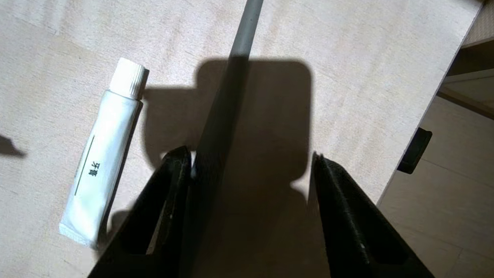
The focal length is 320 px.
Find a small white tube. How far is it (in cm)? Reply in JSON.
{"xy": [103, 158], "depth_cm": 11.6}
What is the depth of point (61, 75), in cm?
11.9
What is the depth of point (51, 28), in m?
0.116
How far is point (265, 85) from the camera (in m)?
0.125
